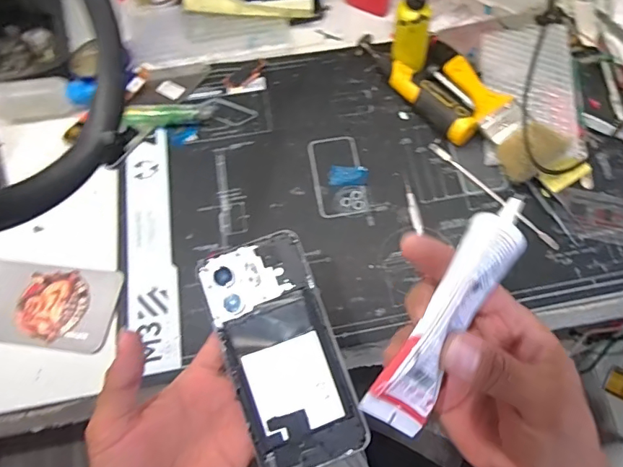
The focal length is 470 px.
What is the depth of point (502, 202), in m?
0.475
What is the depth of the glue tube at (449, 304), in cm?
23.7
